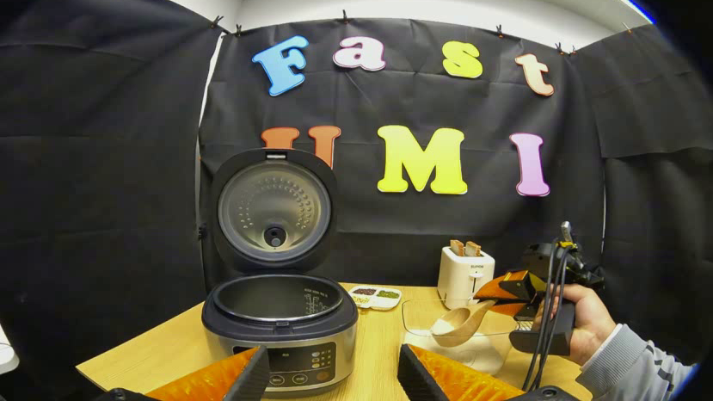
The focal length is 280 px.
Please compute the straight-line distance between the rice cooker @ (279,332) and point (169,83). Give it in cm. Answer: 113.4
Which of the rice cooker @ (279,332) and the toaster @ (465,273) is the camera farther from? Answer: toaster
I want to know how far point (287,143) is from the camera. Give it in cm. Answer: 101.1
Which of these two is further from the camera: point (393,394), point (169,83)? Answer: point (169,83)
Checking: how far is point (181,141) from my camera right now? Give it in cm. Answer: 93.1
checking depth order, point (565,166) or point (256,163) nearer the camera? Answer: point (256,163)
